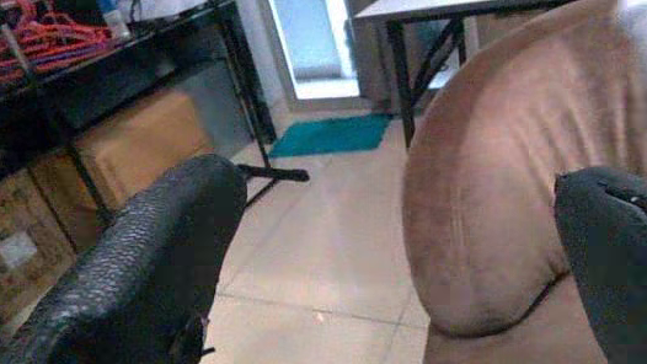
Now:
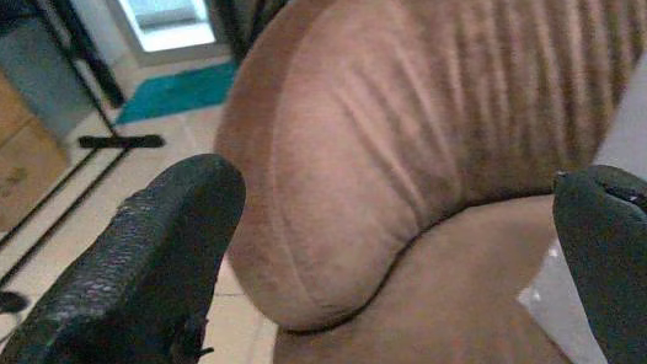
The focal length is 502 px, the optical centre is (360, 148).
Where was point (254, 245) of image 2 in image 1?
[436, 243]
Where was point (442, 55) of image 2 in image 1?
[610, 109]
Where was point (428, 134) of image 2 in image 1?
hidden
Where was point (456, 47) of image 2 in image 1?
[624, 102]
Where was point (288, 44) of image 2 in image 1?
[476, 86]
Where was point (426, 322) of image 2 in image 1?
[578, 342]
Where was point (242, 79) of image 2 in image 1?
[435, 110]
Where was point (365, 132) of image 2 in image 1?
[535, 165]
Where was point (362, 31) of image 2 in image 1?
[539, 81]
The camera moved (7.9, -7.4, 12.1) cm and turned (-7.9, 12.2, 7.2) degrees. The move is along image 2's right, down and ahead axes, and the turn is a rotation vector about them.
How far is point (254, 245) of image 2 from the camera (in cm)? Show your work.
In image 1: (436, 243)
Lens distortion: small
Without the rotation = (436, 243) rotated by (7.9, -12.2, -7.2) degrees = (335, 169)
Parallax in x = 335 − 254 = 81 px
Pixels from centre = 335 − 360 = -25 px
Depth = (focal length × move right − pixels from centre × move ahead) ÷ parallax = (502 × 7.9 − (-25) × 12.1) ÷ 81 = (3965.8 − (-302.5)) ÷ 81 = 4268.3 ÷ 81 = 52.7 cm
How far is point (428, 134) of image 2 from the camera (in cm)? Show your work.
In image 1: hidden, so can't triangulate
Depth by eye ≈ 64.2 cm
